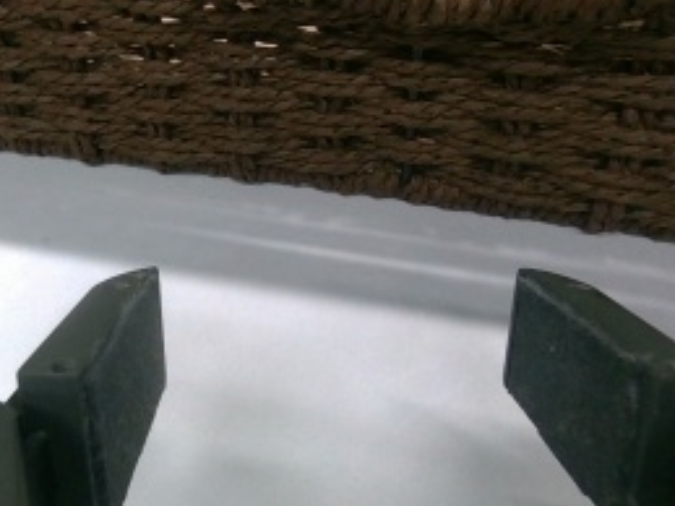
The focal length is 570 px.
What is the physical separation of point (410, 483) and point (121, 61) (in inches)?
5.28

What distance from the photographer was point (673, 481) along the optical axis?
0.233 feet

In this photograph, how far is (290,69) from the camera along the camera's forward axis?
0.491 feet

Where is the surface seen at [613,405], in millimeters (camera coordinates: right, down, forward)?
(35, 19, 74)

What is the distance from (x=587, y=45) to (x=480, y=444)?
0.292 ft

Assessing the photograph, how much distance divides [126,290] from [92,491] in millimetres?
31

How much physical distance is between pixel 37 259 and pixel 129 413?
95mm

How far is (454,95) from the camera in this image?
0.144 meters

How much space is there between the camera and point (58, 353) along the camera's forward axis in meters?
0.068

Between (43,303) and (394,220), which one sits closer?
(43,303)

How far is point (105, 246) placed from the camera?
15.5 centimetres

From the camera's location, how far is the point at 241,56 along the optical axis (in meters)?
0.151

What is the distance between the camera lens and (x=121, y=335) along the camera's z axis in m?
0.075

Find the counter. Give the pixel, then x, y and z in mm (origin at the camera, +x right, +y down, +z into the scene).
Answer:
(261, 356), at (-18, 24, 129)

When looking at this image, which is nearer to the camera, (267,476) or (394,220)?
(267,476)

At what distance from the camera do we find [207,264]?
0.150 meters

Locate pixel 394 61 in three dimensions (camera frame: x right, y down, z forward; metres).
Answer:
(0.014, -0.046, 0.141)

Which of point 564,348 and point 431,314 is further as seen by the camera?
point 431,314
